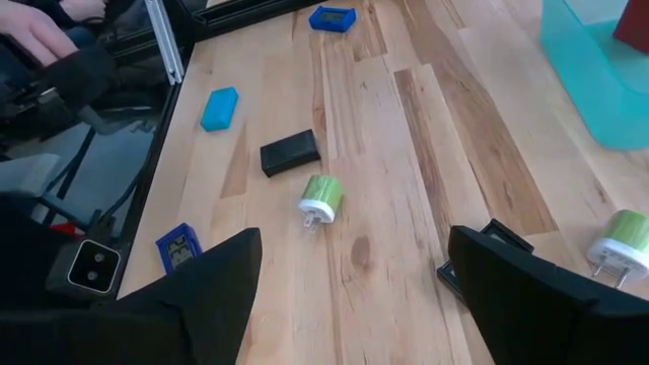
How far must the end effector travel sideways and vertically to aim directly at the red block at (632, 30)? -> Jog 28.3cm right and 8.3cm up.
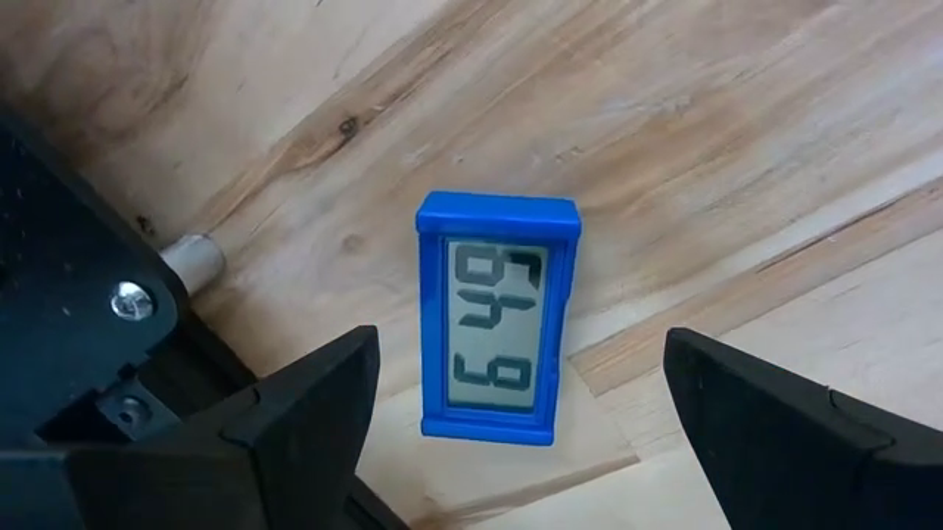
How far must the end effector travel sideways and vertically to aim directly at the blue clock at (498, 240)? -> Jog 0.5cm left and 2.7cm up.
